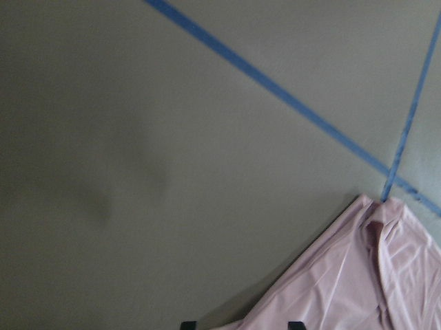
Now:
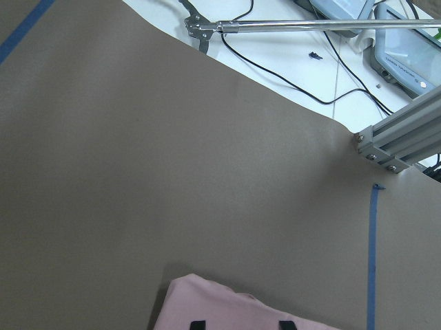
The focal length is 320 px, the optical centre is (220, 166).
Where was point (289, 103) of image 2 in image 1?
out of view
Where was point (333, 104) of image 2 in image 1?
out of view
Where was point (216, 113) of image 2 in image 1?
out of view
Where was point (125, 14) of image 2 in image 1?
out of view
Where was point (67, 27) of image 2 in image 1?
out of view
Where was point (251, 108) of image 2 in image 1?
out of view
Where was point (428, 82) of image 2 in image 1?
out of view
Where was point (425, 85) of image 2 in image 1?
out of view
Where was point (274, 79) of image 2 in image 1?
out of view
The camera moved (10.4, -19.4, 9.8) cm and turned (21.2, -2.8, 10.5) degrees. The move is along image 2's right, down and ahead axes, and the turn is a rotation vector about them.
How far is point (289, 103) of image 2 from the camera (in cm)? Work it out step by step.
Same point in image 1: out of view, so can't triangulate
Depth ~ 38.2 cm
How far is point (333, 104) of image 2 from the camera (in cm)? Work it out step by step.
Same point in image 1: out of view, so can't triangulate
Depth ~ 59.0 cm
